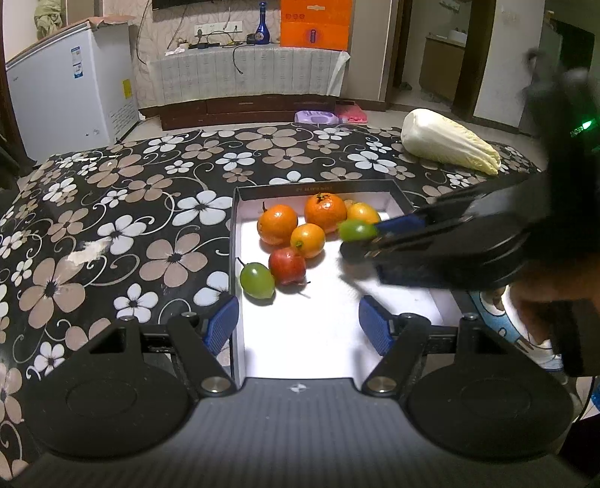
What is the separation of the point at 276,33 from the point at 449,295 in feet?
6.541

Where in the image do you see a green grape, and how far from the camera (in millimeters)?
(257,280), 216 millimeters

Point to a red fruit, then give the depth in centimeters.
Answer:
(287,266), 22.2 centimeters

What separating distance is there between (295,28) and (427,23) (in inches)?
93.77

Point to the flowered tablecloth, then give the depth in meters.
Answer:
[113, 210], 0.308 meters

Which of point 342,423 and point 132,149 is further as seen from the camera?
point 132,149

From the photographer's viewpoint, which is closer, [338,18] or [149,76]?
[338,18]

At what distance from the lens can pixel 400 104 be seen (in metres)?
2.288

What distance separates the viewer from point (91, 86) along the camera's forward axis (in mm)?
1104

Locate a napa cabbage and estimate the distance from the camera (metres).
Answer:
(450, 141), 0.398 metres

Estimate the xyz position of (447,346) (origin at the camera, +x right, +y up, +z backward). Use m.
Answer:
(0.048, -0.036, -0.078)

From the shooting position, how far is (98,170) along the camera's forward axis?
0.382 m

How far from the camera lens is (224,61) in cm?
137.6

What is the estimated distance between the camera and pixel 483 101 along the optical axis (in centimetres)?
210.2

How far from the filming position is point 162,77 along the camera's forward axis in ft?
4.465

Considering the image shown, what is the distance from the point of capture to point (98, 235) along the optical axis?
27.3 cm

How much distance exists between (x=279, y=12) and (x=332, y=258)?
1.945 meters

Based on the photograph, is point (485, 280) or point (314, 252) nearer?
point (485, 280)

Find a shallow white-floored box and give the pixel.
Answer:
(240, 233)

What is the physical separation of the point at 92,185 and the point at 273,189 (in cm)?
31.0

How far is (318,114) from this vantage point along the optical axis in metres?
1.639

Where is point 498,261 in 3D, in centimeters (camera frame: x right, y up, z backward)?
(8.7, -1.1, -10.1)
